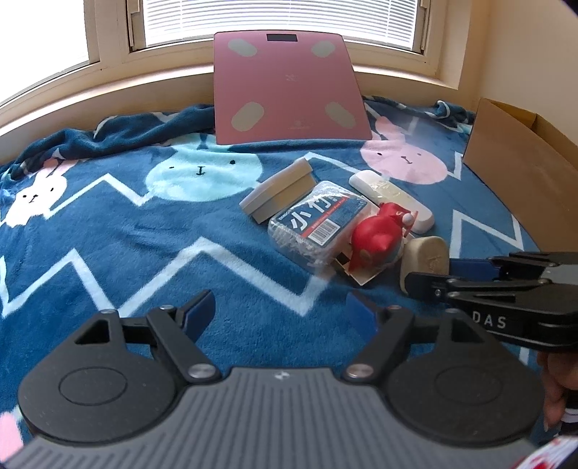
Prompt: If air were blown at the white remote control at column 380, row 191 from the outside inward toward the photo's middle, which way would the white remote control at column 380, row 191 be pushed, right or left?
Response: left

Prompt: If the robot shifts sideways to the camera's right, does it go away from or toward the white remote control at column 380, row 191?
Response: toward

